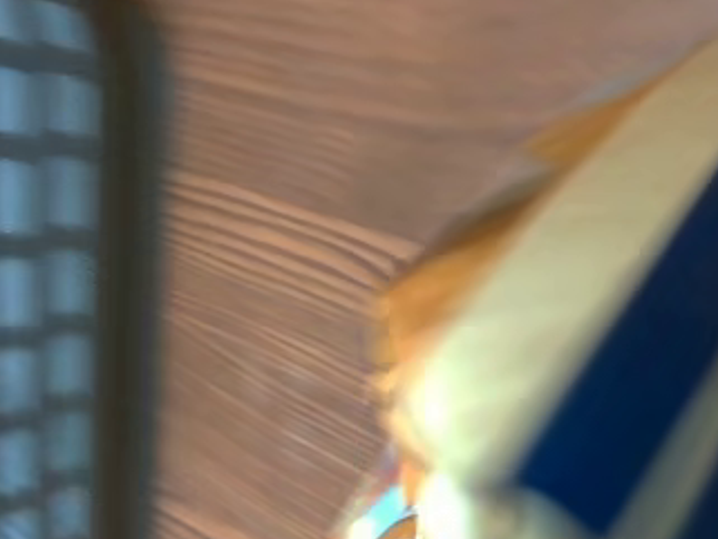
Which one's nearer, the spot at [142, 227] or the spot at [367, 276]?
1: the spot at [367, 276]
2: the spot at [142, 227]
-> 1
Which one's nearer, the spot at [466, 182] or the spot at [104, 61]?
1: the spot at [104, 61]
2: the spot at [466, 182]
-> 2
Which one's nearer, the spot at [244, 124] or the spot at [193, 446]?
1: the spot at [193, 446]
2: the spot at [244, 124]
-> 2
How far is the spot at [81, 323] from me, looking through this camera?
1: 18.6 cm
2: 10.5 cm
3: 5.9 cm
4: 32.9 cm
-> 4
